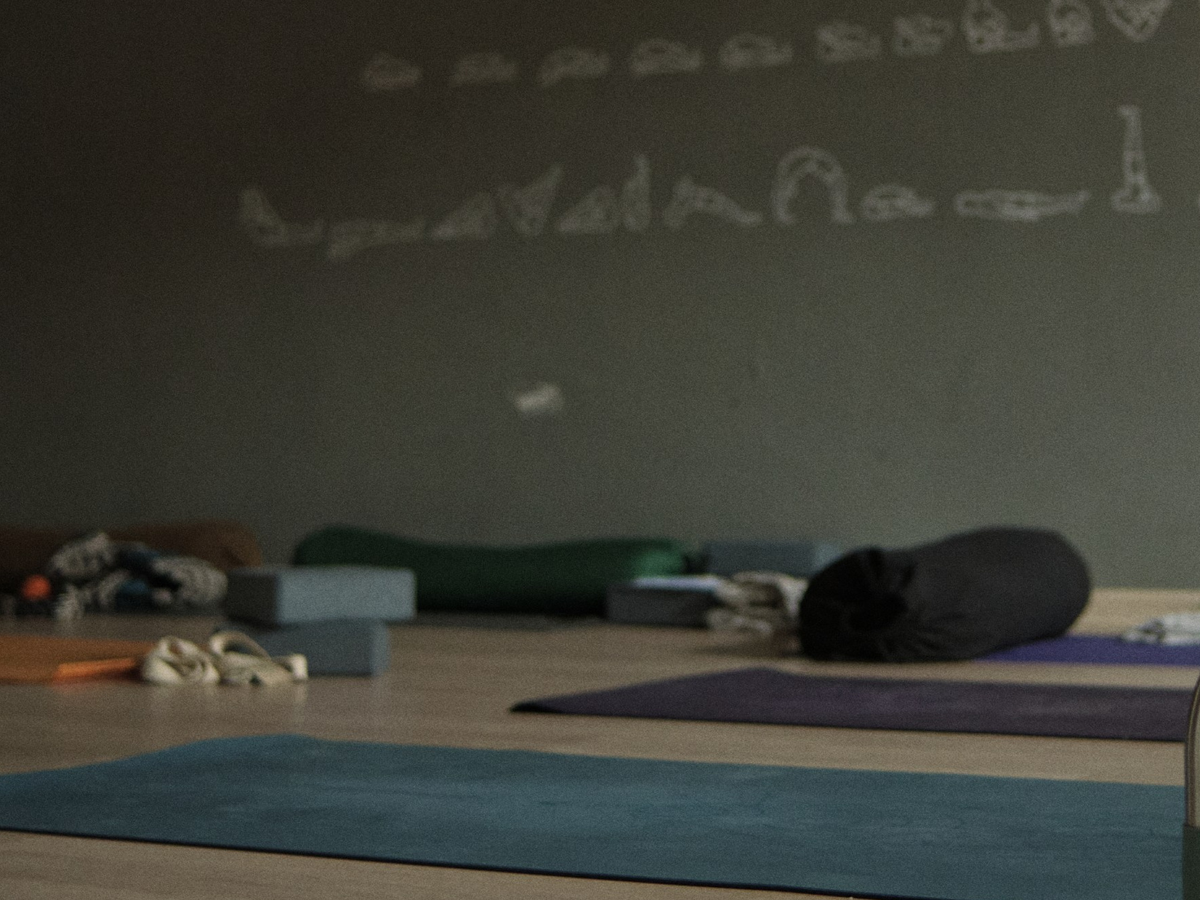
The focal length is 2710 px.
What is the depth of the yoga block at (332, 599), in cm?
411.4
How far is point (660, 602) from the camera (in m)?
5.14
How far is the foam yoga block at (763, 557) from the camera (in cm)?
536.7
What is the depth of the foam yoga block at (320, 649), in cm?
404.5
